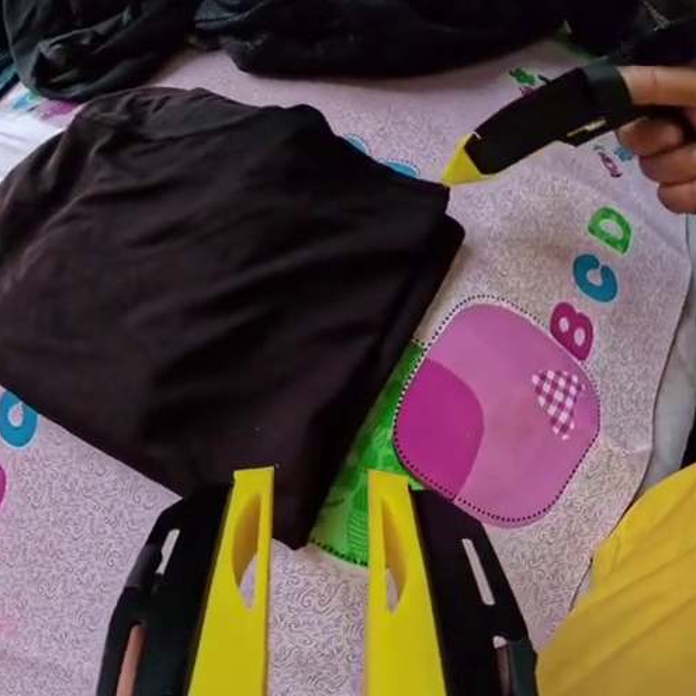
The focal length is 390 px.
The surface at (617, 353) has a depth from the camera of 299 mm.
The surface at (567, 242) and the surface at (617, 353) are 104 mm apart.
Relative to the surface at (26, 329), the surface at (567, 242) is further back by 109 mm.
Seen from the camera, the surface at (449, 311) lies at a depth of 283 mm.
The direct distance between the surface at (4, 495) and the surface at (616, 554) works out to 456 mm.
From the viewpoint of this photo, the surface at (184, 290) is 242 mm away.
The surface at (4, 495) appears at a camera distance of 209 mm.
